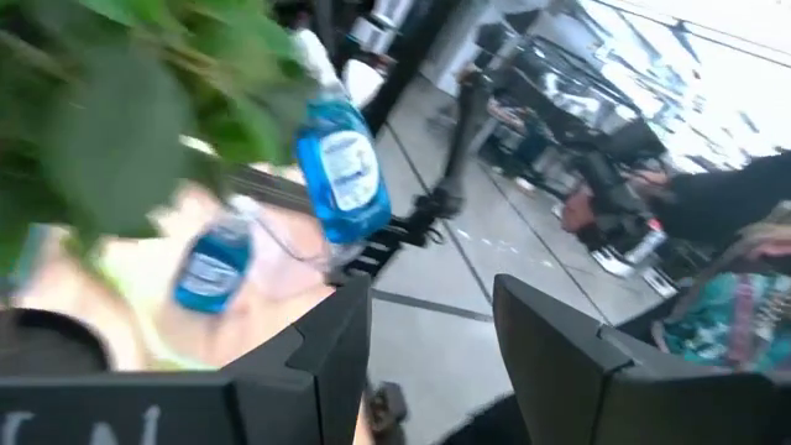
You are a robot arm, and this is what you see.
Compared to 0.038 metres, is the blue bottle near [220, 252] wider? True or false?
True

